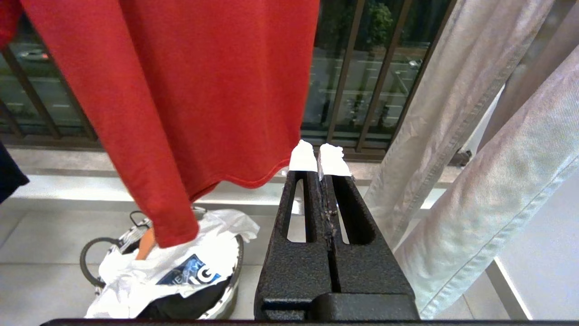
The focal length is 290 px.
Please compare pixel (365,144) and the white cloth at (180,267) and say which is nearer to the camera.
the white cloth at (180,267)
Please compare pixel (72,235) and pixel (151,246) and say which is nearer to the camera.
pixel (151,246)
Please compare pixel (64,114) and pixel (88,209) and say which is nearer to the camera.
pixel (64,114)
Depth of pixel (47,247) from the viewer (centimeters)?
117.2 centimetres
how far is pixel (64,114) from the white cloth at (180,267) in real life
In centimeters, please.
80.8 centimetres
